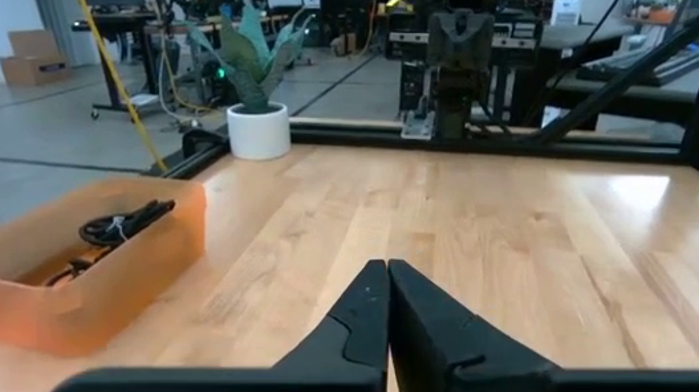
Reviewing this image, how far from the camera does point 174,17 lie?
4662 millimetres

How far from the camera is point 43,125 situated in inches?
172.25

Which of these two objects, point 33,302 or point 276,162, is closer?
point 33,302

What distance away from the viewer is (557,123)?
692 mm

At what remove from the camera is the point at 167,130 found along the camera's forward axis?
4.05 meters

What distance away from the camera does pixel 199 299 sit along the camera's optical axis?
0.37 metres

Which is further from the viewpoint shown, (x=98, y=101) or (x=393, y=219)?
(x=98, y=101)

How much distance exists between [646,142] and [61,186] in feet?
10.93

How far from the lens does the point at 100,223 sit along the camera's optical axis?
377 millimetres

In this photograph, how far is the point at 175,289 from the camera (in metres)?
0.38

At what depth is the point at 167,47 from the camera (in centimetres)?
473.6

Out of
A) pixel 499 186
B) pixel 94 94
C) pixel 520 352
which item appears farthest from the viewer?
pixel 94 94

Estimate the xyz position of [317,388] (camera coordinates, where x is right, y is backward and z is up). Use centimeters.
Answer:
(-0.3, -3.4, -1.6)

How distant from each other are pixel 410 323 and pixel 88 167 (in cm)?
376.4

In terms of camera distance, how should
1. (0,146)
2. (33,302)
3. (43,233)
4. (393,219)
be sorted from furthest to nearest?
(0,146) → (393,219) → (43,233) → (33,302)

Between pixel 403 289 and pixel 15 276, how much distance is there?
40.7 cm

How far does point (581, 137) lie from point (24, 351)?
80.5 centimetres

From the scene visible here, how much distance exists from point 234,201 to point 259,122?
0.17m

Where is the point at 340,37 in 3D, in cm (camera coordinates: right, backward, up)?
(-13.5, -636.7, 231.4)

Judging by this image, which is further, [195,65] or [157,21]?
[195,65]

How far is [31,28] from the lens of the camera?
223.10 inches

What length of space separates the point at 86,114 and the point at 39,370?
5.33 meters

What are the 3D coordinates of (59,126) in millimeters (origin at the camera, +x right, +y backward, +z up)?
(-2950, -4322, 707)
